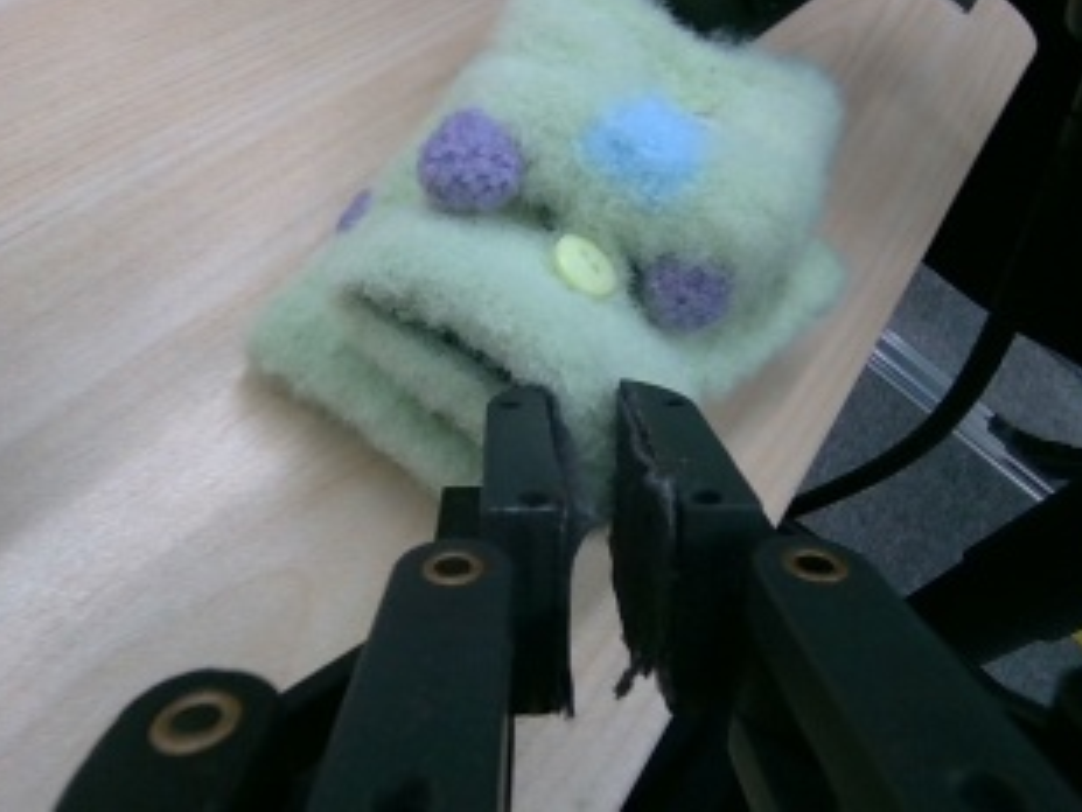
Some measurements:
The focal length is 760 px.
Prompt: Ignore everything else; how wide is the small purple bobble at <470, 162>? (in millimeters) A rough figure will do. Format: JSON
Response: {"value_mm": 14}

Prompt: Distance of the small purple bobble at <470, 162> from the lens? (in millimeters) A rough figure will do. Format: JSON
Response: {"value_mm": 98}

Prompt: Depth reading at the face mitten at <572, 250>? (in millimeters) A rough figure will do. Format: JSON
Response: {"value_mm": 102}

